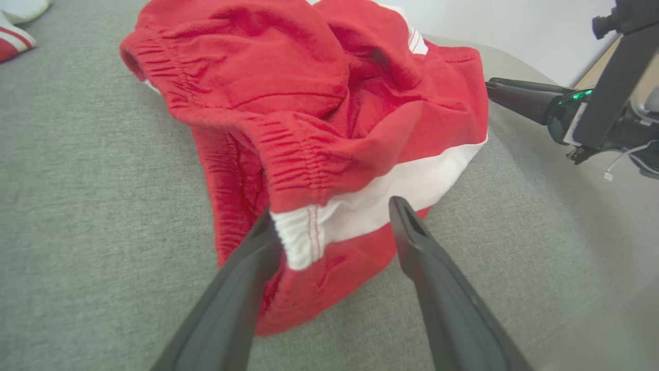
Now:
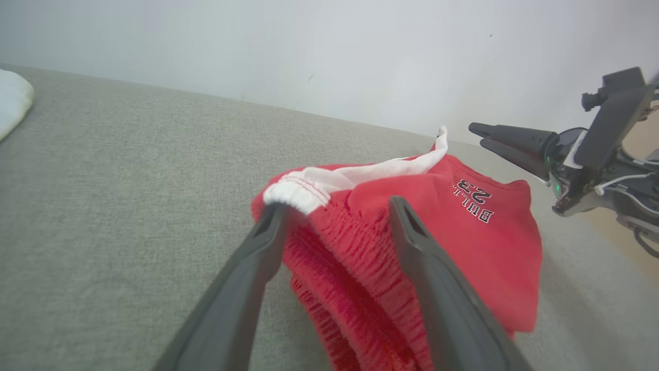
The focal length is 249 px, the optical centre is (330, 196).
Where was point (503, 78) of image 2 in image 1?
out of view
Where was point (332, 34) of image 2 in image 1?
out of view
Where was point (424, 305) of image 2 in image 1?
on the gripper
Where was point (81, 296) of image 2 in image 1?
[112, 83]
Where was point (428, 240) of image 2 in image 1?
on the gripper
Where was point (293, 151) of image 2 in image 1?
hidden
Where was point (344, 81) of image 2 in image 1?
out of view
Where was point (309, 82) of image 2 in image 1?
out of view
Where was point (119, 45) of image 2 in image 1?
out of view
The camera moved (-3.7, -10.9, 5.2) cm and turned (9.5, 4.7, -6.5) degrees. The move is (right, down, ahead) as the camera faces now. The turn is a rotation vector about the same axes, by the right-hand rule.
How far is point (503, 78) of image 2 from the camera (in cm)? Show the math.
Same point in image 1: out of view, so can't triangulate
Estimated depth ≈ 64.6 cm
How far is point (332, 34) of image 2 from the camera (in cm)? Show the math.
Same point in image 1: out of view, so can't triangulate
Estimated depth ≈ 45.4 cm
